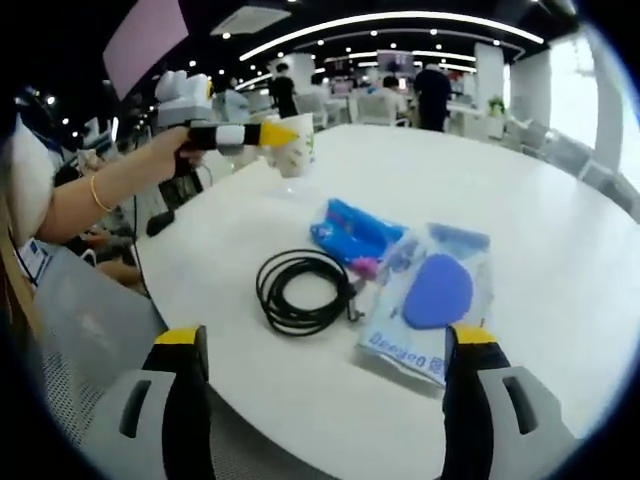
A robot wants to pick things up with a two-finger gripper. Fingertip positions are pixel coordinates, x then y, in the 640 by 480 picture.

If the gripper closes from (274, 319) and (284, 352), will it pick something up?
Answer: No

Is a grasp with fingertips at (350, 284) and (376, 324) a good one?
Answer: No

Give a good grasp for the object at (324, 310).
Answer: [[301, 295], [325, 351]]

